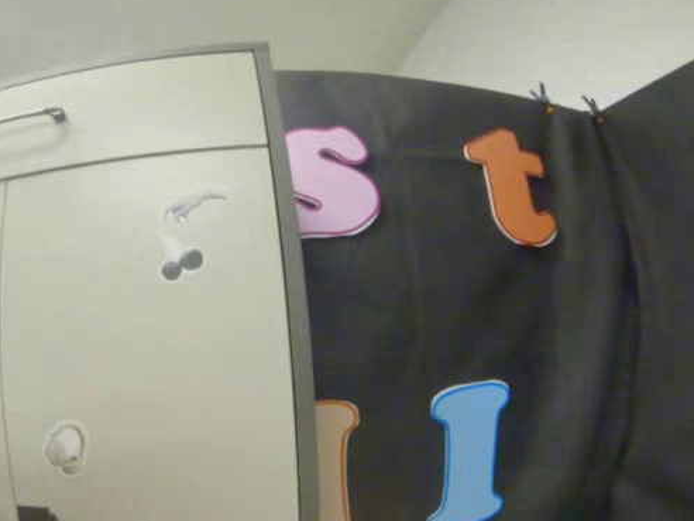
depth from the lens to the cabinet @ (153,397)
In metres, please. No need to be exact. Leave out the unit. 0.34
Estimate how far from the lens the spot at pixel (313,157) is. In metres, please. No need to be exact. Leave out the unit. 0.80
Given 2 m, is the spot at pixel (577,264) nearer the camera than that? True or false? true
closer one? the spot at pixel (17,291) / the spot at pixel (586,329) spot at pixel (17,291)
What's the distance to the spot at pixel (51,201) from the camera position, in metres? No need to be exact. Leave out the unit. 0.36
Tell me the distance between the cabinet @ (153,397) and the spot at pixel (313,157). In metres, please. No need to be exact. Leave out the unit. 0.59
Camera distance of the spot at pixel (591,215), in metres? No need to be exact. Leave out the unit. 0.86
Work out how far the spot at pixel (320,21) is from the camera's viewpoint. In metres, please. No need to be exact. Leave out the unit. 2.03
